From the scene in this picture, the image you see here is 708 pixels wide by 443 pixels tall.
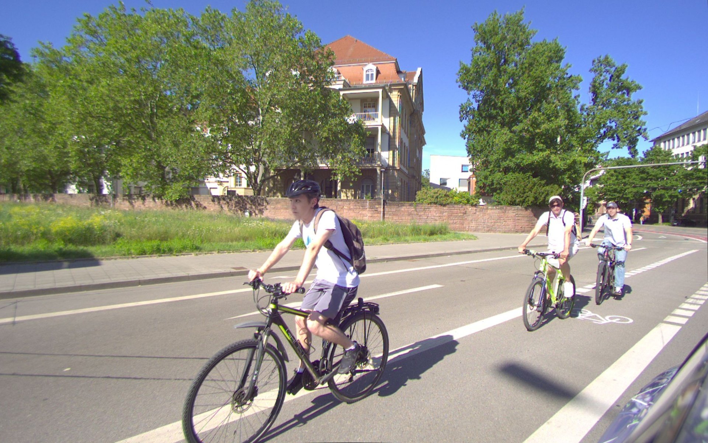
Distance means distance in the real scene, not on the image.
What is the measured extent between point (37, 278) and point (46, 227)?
13.1ft

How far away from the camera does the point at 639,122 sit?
1133 inches

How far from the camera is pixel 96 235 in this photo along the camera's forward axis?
36.8ft

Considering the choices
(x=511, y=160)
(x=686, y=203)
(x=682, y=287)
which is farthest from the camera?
(x=686, y=203)

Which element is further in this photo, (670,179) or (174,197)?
(670,179)

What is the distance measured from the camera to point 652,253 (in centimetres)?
1604

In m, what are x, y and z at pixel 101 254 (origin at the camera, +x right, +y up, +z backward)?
(-6.70, -0.96, -9.88)

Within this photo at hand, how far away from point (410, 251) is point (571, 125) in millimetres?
29437

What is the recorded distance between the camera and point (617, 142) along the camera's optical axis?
31370 mm

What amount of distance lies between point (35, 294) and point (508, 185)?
3292cm

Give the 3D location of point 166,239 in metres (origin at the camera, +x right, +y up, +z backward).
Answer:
(-6.22, -0.73, -12.43)

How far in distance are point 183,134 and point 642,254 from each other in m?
31.4

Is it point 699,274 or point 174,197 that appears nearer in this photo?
point 699,274

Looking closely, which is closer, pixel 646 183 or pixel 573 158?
pixel 573 158

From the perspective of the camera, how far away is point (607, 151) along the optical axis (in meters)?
31.7

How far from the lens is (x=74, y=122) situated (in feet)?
104

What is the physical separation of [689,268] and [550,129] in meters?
22.2

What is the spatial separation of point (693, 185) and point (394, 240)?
2692 inches

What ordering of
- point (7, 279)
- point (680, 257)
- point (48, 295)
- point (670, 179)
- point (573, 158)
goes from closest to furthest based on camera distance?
point (48, 295), point (7, 279), point (680, 257), point (573, 158), point (670, 179)

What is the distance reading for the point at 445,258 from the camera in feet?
44.6

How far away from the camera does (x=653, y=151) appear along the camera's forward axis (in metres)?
74.8

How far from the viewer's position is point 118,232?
1176 cm

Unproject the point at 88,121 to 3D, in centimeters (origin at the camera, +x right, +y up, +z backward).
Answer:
(-2318, 816, -3252)
